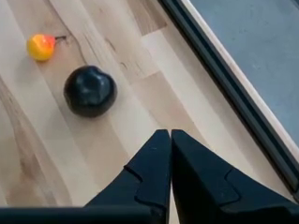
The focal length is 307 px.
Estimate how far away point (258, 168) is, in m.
0.350
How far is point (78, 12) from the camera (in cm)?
41.0
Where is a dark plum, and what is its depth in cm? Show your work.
Position in the image: (91, 91)
Endpoints: (71, 74), (107, 110)
Apparent size = √((107 − 71)² + (110 − 74)²) = 51 px
Real size ≈ 5.6 cm
Distance = focal length × real size ÷ apparent size = 307 × 5.6 ÷ 51 = 33.7 cm
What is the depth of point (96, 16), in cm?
41.0
